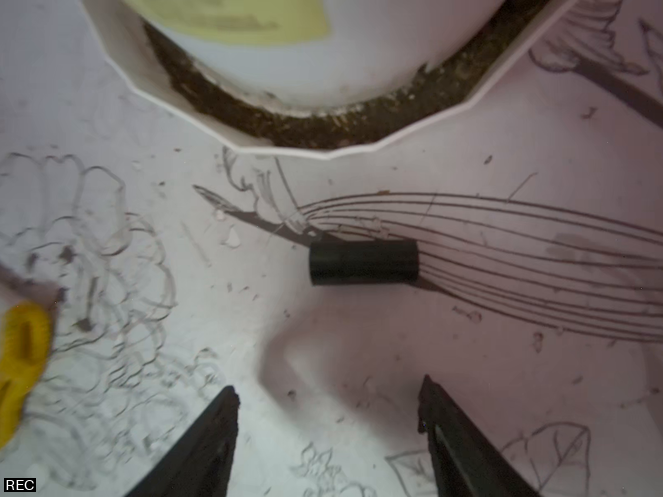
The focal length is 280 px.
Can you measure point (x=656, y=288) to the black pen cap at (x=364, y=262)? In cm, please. 8.9
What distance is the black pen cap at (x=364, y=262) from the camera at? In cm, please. 8.9
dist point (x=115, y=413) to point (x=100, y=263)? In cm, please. 6.0
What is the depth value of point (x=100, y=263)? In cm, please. 11.5
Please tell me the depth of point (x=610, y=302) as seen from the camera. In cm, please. 8.8
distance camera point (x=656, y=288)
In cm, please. 8.6
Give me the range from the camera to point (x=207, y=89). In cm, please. 10.1
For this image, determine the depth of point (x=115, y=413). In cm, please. 12.0
